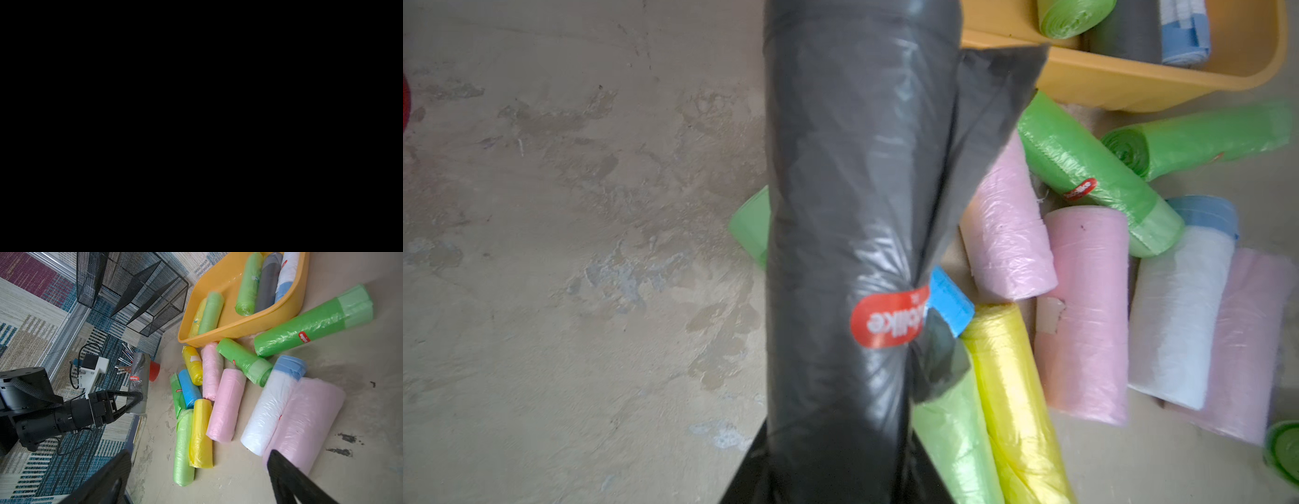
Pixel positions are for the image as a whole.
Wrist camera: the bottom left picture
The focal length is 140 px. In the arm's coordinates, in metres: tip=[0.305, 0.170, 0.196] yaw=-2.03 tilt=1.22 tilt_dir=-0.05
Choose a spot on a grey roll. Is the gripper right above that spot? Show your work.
Grey roll: pixel (139, 374)
Going straight down, the gripper lands at: (294, 468)
Error right in the image ~ -0.234 m
Error up in the image ~ 0.184 m
Image right, in the arm's axes = (cos(yaw), sin(yaw)) = (cos(-2.03), sin(-2.03)) = (-0.443, -0.896)
Image up, in the arm's axes = (-sin(yaw), cos(yaw)) = (0.896, -0.443)
Move = error right * image right + error up * image up = -0.234 * (-0.443, -0.896) + 0.184 * (0.896, -0.443) = (0.269, 0.128) m
Goal = tip + move = (0.305, 0.170) + (0.269, 0.128) = (0.574, 0.298) m
Distance to move = sqrt(0.269**2 + 0.128**2) = 0.298 m
Lined up (within 0.02 m)? 0.298 >= 0.02, so no
